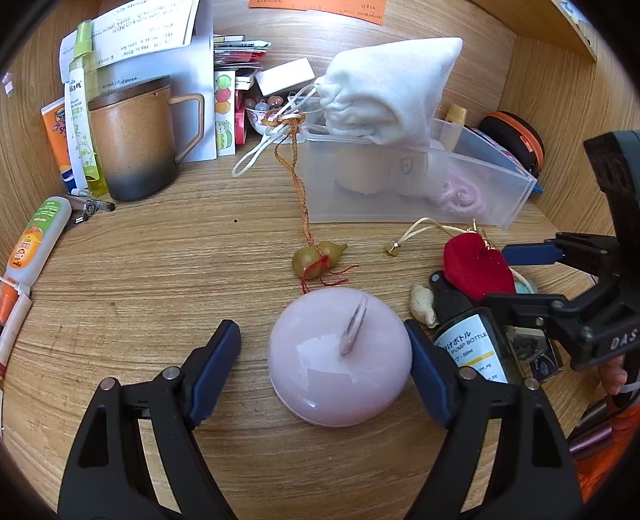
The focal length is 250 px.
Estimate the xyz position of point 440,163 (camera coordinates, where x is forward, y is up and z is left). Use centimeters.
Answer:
(16.5, 7.4, -9.4)

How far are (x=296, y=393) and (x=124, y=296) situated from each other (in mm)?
131

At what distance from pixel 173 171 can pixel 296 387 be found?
0.790 ft

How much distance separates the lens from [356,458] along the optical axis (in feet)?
0.272

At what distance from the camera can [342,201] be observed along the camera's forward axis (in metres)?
0.182

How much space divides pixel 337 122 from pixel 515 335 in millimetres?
172

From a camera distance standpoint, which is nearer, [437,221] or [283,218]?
[283,218]

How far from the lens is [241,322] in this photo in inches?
5.02

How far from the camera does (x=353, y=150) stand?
14.9 centimetres

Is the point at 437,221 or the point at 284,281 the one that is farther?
the point at 437,221

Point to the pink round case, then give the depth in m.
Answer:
[340, 358], 0.080 m

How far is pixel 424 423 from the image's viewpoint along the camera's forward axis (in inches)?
3.77

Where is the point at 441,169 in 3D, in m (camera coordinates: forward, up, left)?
(0.169, 0.071, -0.097)

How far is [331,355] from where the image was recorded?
8.1 centimetres

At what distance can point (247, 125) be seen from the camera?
0.963 ft

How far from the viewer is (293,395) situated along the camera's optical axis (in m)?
0.076

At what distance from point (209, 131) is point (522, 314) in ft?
1.068

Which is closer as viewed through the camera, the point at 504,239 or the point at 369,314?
the point at 369,314
